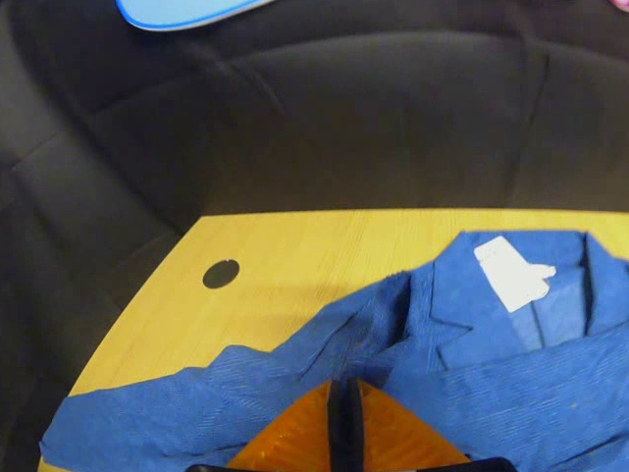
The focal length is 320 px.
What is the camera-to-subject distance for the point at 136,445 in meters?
0.195

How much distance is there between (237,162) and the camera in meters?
0.425

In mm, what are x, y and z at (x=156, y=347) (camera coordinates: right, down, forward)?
(-186, 142, 309)

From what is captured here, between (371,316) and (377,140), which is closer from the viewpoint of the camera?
(371,316)

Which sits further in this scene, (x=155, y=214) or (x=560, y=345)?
(x=155, y=214)

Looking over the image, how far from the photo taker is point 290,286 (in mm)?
344

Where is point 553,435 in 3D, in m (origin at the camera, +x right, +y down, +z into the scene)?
(0.156, 0.146, 0.118)

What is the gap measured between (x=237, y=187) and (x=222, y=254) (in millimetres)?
119

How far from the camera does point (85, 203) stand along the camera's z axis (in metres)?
0.466

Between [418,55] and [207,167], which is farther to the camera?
[207,167]

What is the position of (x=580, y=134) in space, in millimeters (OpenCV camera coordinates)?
(299, -141, 245)

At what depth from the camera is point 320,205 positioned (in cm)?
45.5

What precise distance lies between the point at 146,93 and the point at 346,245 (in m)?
0.364

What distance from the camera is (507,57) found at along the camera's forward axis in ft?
0.724

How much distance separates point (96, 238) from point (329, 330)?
0.497 m

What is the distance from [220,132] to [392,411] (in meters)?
0.404

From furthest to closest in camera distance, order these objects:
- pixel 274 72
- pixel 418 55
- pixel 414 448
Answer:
pixel 274 72 > pixel 418 55 > pixel 414 448

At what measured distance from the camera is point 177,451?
18.8cm

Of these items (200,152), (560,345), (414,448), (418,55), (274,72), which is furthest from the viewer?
(200,152)

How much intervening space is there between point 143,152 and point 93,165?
0.138 meters

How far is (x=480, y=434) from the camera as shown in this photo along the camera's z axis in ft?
0.476

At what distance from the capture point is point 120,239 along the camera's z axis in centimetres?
53.5

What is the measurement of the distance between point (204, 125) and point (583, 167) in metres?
0.492
